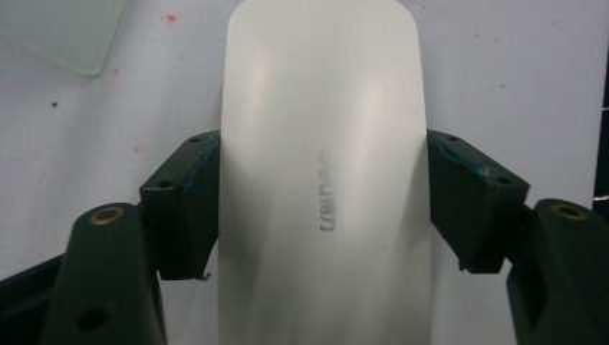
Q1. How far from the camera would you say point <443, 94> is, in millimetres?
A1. 127 millimetres

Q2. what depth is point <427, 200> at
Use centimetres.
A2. 9.7 centimetres

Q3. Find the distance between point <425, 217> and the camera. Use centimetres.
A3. 9.6 centimetres

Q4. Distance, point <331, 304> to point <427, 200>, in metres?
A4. 0.043 metres

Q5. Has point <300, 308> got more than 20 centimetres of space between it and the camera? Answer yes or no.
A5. no

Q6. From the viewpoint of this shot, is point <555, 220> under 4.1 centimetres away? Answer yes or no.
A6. no

